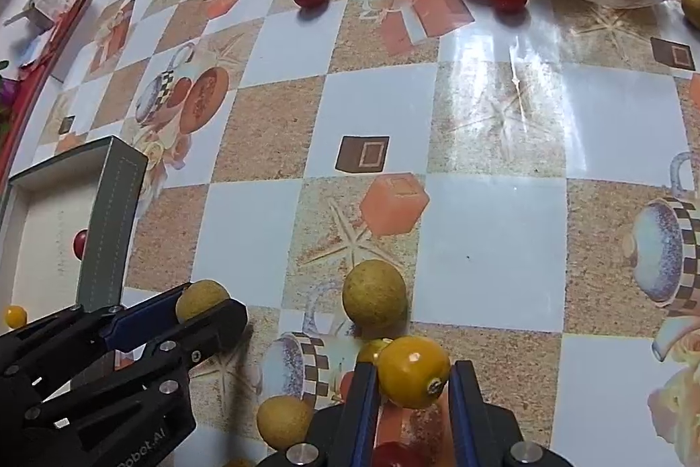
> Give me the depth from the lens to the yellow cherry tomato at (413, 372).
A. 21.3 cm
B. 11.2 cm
B.
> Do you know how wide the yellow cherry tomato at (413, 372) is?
2.1 cm.
